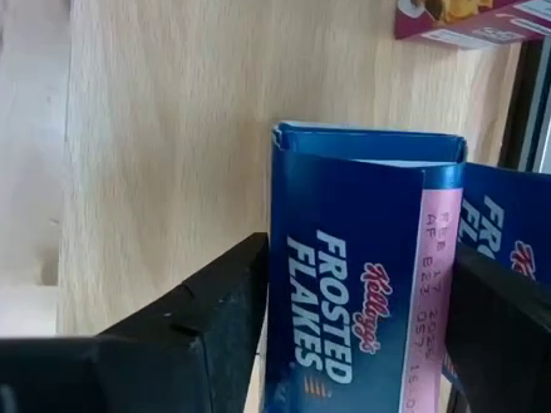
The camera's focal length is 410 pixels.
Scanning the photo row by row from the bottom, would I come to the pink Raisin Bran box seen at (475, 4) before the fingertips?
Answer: no
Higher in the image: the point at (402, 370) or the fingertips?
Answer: the fingertips
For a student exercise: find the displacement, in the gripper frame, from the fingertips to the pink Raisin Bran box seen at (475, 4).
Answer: right 4.7 cm, then up 6.5 cm, then forward 6.6 cm
